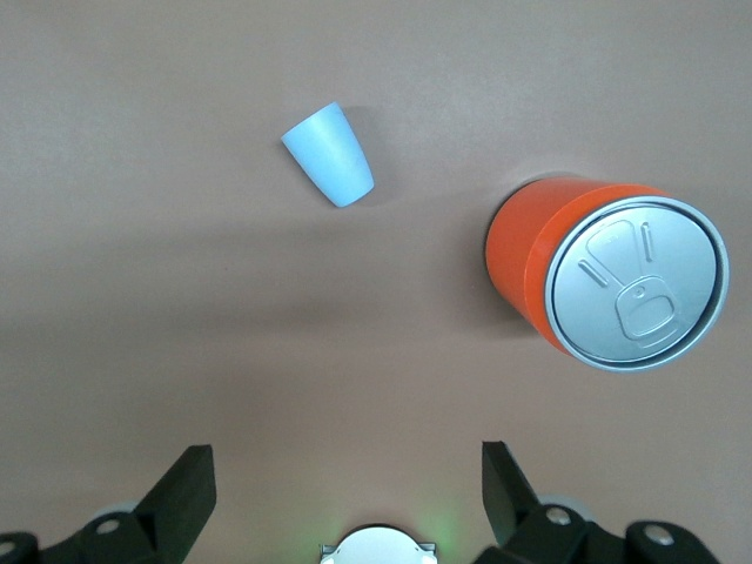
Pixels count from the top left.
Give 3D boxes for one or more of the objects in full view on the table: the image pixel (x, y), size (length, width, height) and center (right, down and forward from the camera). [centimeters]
1. orange can: [615, 276]; [18.2, 16.0, 19.4]; [22.6, -2.4, 49.6] cm
2. light blue cup: [324, 145]; [10.3, 7.2, 6.9]; [-4.8, -14.3, 53.5] cm

